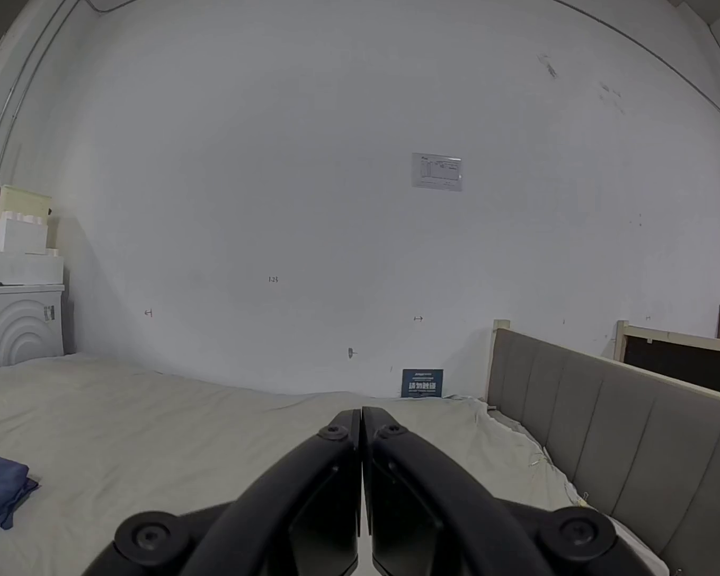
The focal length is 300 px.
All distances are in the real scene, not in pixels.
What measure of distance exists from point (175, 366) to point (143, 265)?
50.8 centimetres

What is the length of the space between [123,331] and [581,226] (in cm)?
237.8

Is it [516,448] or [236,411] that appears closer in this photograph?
[516,448]

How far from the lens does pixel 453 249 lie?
1.225 m

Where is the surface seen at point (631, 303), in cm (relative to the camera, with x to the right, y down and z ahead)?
(151.7, 10.0, 122.6)

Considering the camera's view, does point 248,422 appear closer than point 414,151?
Yes

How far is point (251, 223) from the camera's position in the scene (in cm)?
122.1

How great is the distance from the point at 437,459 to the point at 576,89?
2.093m

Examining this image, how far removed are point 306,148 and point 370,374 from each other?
39.90 inches

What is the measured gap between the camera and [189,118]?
47.69 inches

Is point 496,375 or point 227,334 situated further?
point 227,334

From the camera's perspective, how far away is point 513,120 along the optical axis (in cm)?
121.8

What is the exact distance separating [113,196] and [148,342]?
0.806 metres

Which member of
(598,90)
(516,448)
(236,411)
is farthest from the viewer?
(598,90)

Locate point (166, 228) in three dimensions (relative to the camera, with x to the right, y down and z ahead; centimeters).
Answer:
(-91.5, -27.7, 121.7)

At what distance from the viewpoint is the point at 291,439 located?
779 millimetres

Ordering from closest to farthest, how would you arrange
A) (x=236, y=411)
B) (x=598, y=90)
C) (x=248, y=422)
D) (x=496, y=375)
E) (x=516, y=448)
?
(x=516, y=448)
(x=248, y=422)
(x=236, y=411)
(x=496, y=375)
(x=598, y=90)

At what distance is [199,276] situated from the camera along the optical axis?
48.05 inches

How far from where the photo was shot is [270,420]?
886 mm

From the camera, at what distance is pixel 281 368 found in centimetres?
122.5

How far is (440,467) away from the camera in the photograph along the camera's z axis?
67 millimetres

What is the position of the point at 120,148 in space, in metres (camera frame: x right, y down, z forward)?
(-1.343, -0.764, 1.209)

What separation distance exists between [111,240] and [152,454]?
1.218m
